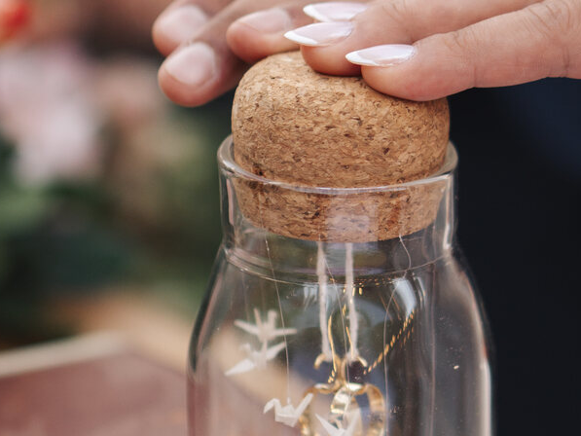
(1) distance the cork stopper at x=333, y=155 and the spot at x=379, y=231
Report lengths in cm. Spell it out.
Solution: Three centimetres.
(2) Distance from the spot at x=265, y=191 to the spot at x=304, y=375 in cm? Spell it out.
Solution: Six centimetres.
(3) From this vantage point, how far off is the cork stopper at x=333, y=155 in cm? Spell it out.
Solution: Fifty-six centimetres.
